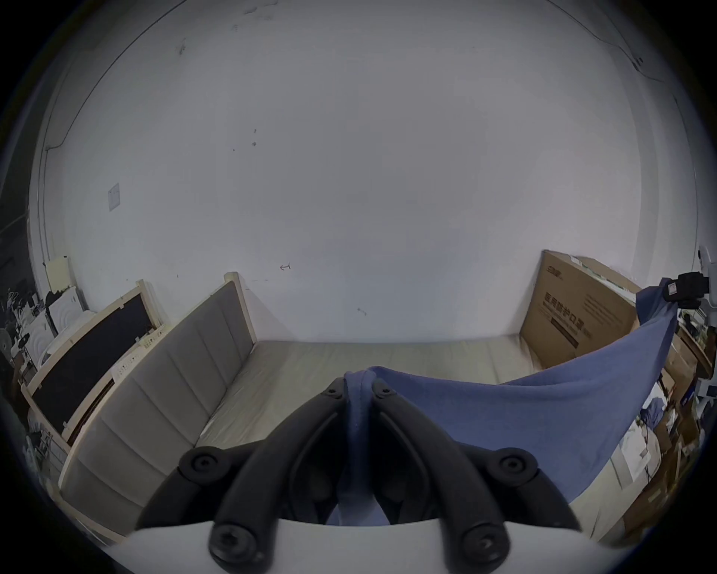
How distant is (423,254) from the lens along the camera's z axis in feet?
2.765

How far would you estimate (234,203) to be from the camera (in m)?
0.768

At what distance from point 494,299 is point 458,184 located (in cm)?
58.5

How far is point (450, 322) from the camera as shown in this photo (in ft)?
3.189

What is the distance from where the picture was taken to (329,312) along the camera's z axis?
0.974 meters

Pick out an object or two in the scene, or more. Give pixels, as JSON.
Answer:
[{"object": "beige bed", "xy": [388, 362]}]

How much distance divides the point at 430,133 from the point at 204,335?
1.134 meters

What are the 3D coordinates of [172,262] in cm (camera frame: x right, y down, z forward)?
(-104.5, -14.3, 88.6)

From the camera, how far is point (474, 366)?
0.814m

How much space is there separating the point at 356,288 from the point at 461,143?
0.751 meters

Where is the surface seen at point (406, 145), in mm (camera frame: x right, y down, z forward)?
(178, -531, 665)

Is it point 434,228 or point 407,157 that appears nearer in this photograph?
point 407,157

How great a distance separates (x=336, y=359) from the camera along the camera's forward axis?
0.913 meters

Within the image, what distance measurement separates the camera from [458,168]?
2.251 ft

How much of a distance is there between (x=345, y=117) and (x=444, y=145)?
1.276ft

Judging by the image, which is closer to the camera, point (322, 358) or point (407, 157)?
point (407, 157)

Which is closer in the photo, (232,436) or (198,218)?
(232,436)

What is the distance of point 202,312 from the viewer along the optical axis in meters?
0.648
